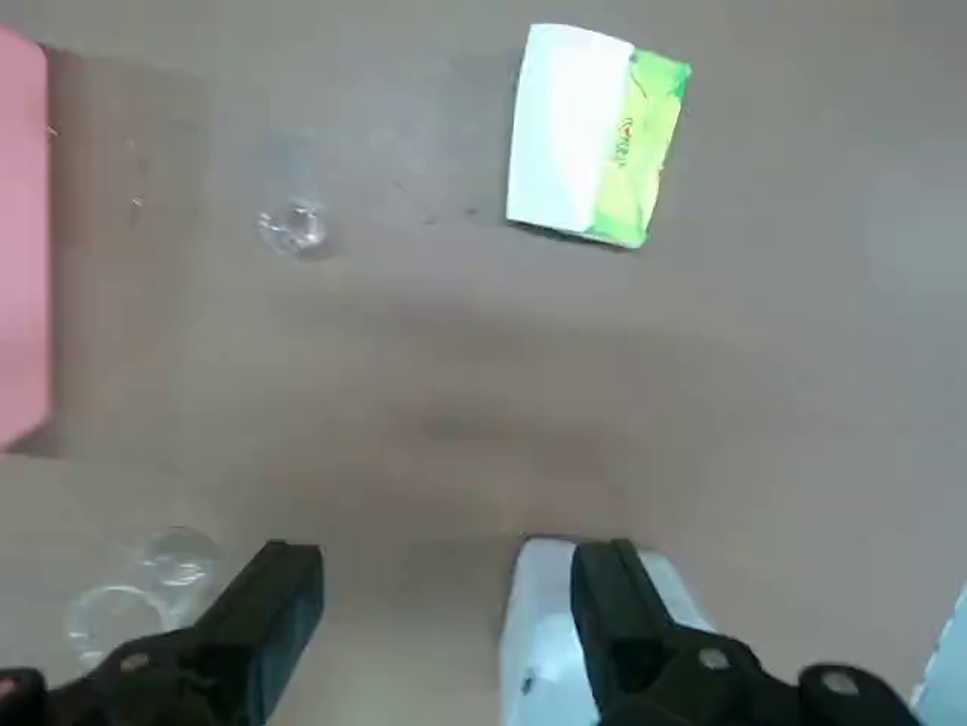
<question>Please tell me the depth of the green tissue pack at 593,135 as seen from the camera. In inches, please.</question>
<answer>15.6 in</answer>
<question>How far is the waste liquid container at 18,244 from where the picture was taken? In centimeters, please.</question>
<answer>42.0 cm</answer>
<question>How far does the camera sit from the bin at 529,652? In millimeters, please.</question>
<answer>438 mm</answer>
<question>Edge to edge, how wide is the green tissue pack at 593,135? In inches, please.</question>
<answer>4.5 in</answer>
